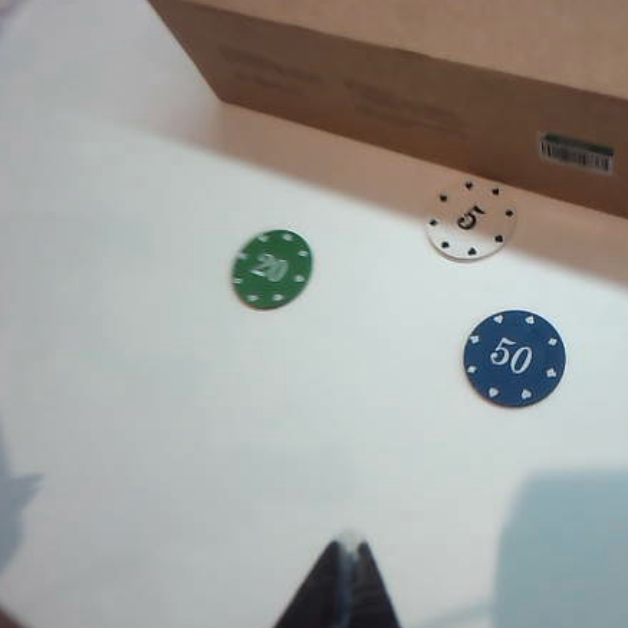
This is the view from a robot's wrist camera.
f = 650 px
Give the end-effector-frame move to the box at (546,55), all three parts. No need to be exact.
Right by 5 centimetres / up by 3 centimetres / forward by 16 centimetres.
